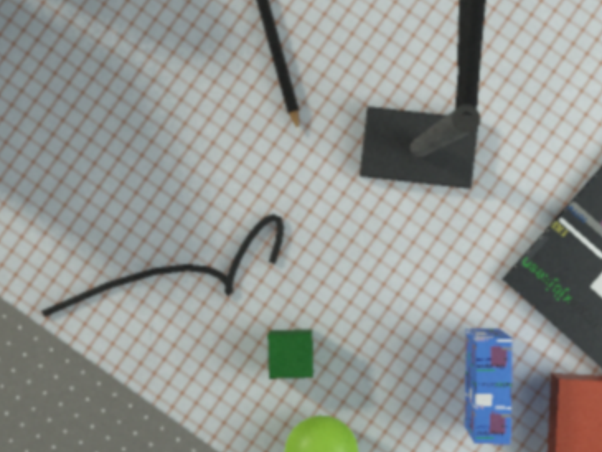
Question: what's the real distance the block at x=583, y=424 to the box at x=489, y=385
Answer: ~96 mm

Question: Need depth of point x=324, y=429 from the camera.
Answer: ~1030 mm

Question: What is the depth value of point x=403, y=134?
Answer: ~1056 mm

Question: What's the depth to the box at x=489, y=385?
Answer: ~1000 mm

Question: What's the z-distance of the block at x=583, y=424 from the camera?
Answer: ~1034 mm

